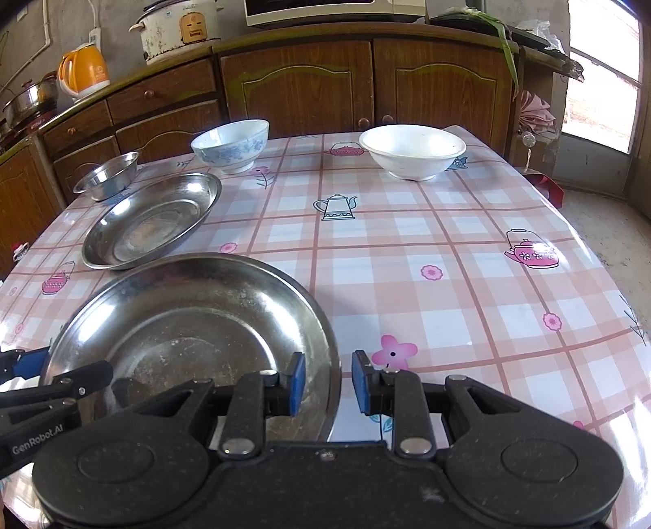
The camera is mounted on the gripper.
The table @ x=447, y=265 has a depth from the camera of 25.8 centimetres.
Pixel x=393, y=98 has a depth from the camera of 61.7 centimetres.
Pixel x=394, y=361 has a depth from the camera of 19.5 centimetres.
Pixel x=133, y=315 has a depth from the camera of 19.6 centimetres.
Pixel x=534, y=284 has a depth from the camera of 22.9 centimetres.
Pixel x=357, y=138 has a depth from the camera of 51.8 centimetres.
